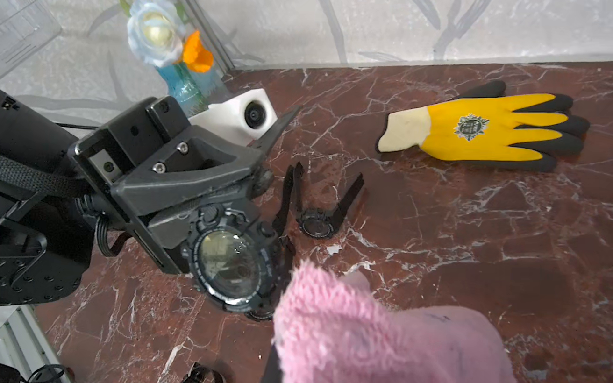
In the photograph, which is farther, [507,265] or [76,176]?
[507,265]

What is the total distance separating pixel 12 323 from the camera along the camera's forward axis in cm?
62.3

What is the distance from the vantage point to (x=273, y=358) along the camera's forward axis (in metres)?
0.08

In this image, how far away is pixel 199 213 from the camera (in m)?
0.16

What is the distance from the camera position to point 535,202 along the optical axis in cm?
38.0

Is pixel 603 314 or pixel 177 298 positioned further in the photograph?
pixel 177 298

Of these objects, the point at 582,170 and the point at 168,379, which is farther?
the point at 168,379

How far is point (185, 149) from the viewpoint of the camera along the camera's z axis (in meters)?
0.20

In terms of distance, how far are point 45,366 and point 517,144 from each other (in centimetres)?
76.5

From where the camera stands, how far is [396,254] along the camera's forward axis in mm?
408

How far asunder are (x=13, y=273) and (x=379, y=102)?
21.11 inches

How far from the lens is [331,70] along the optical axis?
68.5 centimetres

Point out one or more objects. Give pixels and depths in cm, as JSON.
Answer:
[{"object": "smaller watch", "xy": [315, 223], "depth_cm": 43.8}]

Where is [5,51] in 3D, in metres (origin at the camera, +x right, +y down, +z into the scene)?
(-0.494, -0.214, 0.479)

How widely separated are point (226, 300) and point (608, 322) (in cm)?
34.6

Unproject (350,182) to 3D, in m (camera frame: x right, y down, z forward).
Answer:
(0.067, -0.015, 0.499)

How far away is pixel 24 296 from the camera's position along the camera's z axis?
0.788ft

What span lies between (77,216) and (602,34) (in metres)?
0.67
